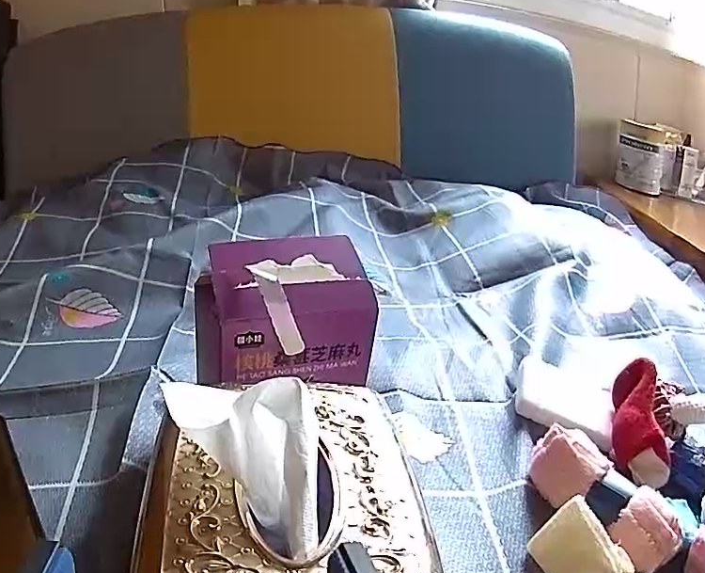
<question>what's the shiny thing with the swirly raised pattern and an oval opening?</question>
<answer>it's a decorative tissue box with a tissue sticking out.</answer>
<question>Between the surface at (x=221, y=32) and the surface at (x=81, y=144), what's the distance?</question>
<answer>Around 33.8 cm</answer>
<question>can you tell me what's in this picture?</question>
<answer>it shows a sunlit bed with a checked cover, with two boxes and a pile of rolled-up fabric items on it, and a few containers on a wooden surface off to the side.</answer>
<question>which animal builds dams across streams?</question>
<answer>a beaver</answer>
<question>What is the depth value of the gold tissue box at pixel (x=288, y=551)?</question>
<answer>Around 19.3 cm</answer>
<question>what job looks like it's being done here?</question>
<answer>probably tidying things on a bed</answer>
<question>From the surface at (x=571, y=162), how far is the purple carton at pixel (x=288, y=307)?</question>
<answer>Around 97.5 cm</answer>
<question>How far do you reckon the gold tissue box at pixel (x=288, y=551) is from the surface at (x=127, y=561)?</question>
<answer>Around 15.4 cm</answer>
